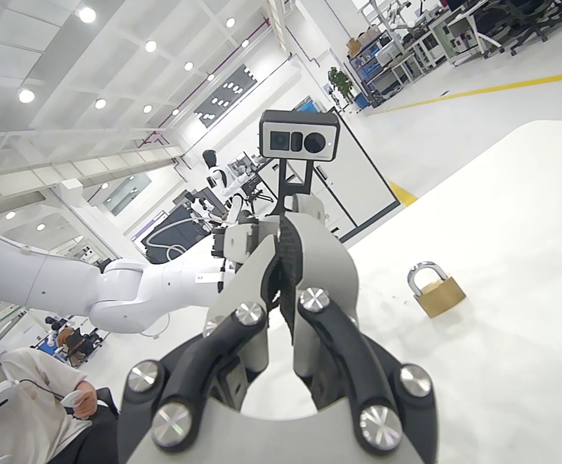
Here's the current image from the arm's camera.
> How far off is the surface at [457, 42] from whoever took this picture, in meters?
4.271 m
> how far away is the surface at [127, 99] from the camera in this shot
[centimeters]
505.9 cm
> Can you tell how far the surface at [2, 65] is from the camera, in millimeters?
2717 mm
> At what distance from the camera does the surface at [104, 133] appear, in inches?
206.0 in
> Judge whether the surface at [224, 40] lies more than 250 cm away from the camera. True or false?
True
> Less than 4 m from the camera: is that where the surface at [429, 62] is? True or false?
False
